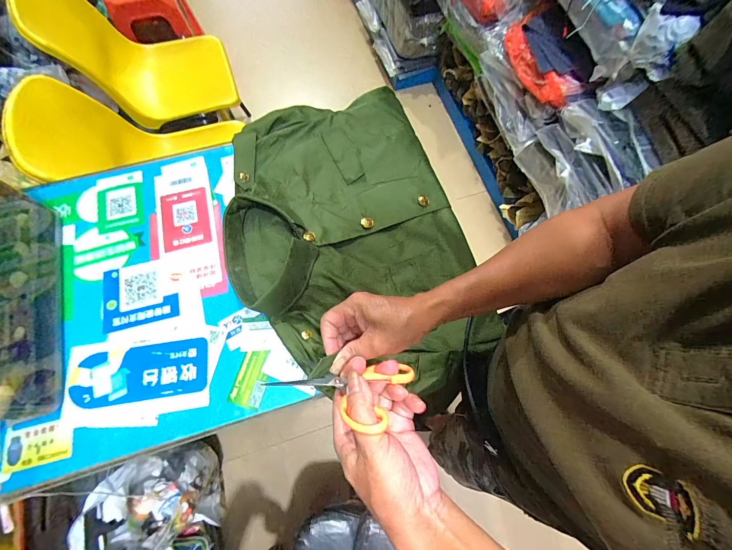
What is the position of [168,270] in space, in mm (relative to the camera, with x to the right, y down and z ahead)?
(-340, -8, 534)

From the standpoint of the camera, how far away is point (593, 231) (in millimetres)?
315

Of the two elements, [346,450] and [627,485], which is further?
[346,450]

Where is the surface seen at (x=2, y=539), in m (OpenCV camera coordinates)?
(-0.735, 0.535, 0.628)

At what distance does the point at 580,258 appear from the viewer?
0.320 meters

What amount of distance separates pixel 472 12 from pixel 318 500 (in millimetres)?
2024

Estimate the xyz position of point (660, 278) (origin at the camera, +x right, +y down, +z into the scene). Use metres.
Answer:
(0.212, 0.003, 0.224)

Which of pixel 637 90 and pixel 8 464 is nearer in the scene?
pixel 8 464

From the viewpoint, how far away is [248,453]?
117.2 cm

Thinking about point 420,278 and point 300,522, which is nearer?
point 420,278

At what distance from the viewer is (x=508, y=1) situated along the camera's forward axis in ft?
3.499

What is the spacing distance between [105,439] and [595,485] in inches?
23.19

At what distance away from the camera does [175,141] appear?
1.082 meters

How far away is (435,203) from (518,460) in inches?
16.04

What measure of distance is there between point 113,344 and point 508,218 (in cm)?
144.3

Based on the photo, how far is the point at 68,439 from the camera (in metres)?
0.446

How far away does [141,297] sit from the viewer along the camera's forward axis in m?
0.518

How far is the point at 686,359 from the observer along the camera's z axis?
205 millimetres

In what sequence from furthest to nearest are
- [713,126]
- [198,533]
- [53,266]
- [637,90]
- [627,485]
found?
[198,533] > [637,90] > [713,126] > [53,266] > [627,485]

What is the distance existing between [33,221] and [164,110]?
42.20 inches

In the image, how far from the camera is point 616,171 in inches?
33.29

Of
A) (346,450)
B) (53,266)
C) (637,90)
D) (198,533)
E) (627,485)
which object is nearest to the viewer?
(627,485)

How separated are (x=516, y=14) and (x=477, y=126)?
1.405 ft
